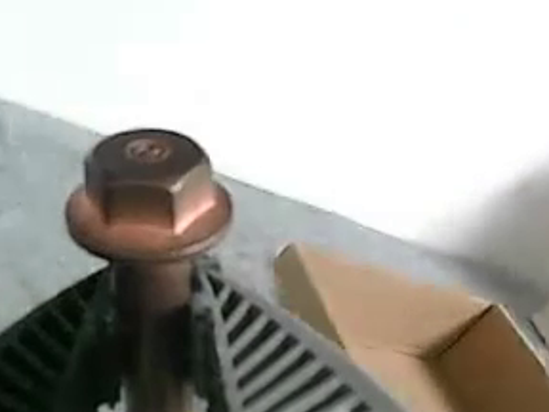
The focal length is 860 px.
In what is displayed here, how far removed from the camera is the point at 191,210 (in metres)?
0.116

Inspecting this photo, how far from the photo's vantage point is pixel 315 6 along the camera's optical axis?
19.89 inches

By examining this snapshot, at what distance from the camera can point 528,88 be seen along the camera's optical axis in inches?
23.76

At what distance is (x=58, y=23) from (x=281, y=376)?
0.384 metres

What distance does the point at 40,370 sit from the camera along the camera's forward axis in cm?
10.7

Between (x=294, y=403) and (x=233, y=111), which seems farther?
(x=233, y=111)

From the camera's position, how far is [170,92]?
50.1 cm

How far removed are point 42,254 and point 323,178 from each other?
248mm

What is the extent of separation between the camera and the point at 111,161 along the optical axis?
0.116m

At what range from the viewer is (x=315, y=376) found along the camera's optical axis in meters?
0.105

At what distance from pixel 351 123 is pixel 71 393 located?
1.555 ft

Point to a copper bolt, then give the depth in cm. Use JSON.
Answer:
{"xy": [151, 208], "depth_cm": 11.3}

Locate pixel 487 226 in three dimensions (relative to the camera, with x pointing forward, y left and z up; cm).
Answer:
(66.8, -15.8, -1.4)

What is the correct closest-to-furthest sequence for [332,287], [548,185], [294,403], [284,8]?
[294,403] → [332,287] → [284,8] → [548,185]

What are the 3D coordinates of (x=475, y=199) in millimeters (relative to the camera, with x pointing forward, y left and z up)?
(648, -146, 5)

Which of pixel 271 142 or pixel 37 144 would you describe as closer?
pixel 37 144

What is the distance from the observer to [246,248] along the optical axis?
1.617ft

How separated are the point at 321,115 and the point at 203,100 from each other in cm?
8.3
